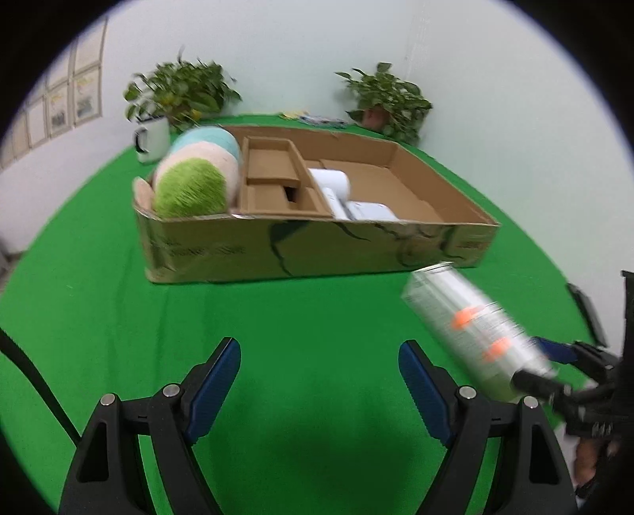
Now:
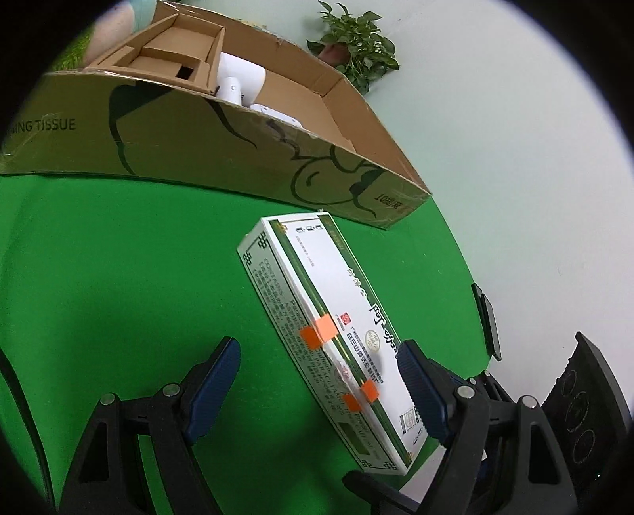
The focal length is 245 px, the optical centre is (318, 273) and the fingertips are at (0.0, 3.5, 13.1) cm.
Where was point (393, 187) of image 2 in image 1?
[469, 233]
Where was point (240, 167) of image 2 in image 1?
[363, 256]
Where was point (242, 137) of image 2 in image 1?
[361, 238]
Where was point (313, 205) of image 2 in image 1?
[416, 267]
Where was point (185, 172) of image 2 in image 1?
[327, 268]
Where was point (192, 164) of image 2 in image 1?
[331, 262]
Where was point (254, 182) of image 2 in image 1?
[374, 263]
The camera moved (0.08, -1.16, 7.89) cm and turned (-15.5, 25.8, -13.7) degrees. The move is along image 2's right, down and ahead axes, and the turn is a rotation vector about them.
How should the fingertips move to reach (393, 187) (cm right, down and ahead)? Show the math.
Same point in image 1: (469, 233)
Lens distortion: too large to triangulate
Depth ~ 22.0 cm
Right of the camera ~ 7.3 cm
Down from the camera ~ -8.4 cm
Offset = (right, down, depth) - fingertips = (7.3, -8.4, 22.0) - (0.0, 3.5, 13.1) = (7.3, -11.9, 8.9) cm
Is that point where the fingertips would close? no
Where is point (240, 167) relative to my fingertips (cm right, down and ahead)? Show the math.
Same point in image 1: (363, 256)
Lens distortion: too large to triangulate
Depth ~ 14.4 cm
Right of the camera ~ -5.1 cm
Down from the camera ~ -7.0 cm
Offset = (right, down, depth) - fingertips = (-5.1, -7.0, 14.4) - (0.0, 3.5, 13.1) = (-5.1, -10.5, 1.3) cm
Is that point where the fingertips would close? no
